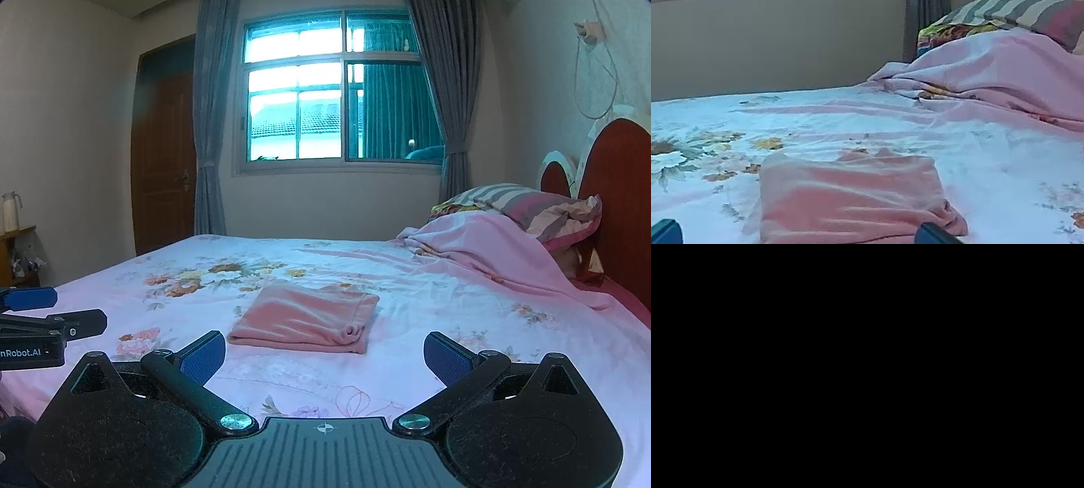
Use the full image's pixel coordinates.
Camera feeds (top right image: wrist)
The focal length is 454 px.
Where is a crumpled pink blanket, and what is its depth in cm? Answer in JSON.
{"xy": [1012, 79], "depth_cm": 97.5}
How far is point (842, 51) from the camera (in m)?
2.176
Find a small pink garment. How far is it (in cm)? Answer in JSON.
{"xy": [850, 203], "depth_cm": 56.6}
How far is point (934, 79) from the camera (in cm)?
117.3
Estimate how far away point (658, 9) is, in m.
2.082
